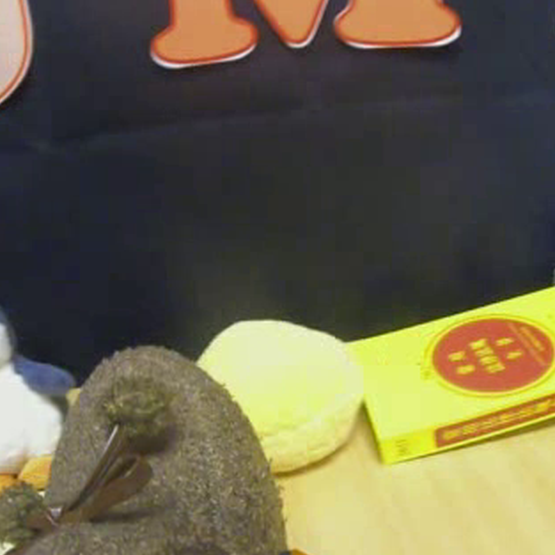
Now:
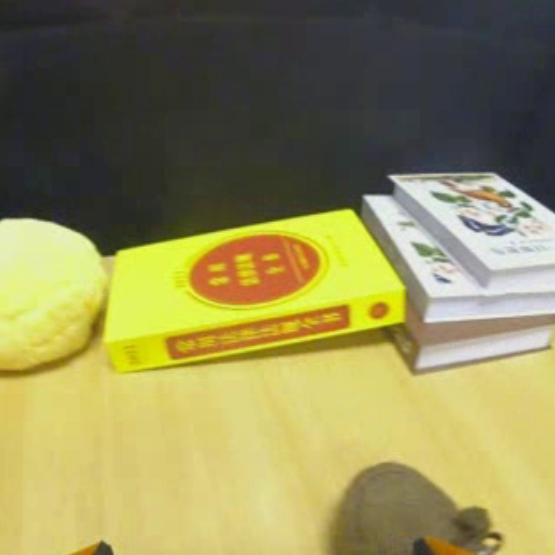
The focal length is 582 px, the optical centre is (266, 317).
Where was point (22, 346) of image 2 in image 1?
[299, 451]
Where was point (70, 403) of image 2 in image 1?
[349, 498]
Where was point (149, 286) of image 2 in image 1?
[399, 378]
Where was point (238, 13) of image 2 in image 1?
[427, 96]
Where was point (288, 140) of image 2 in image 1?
[479, 217]
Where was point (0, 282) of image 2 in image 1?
[280, 394]
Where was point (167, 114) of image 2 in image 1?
[368, 198]
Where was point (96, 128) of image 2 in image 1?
[299, 215]
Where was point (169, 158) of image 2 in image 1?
[371, 241]
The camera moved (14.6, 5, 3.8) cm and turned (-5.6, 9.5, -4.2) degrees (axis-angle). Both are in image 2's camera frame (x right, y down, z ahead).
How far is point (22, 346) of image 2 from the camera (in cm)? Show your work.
Same point in image 1: (299, 451)
Lens distortion: too large to triangulate
Depth by eye ≈ 46.0 cm
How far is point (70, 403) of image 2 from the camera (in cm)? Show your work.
Same point in image 1: (349, 498)
Lens distortion: too large to triangulate
Depth by eye ≈ 46.6 cm
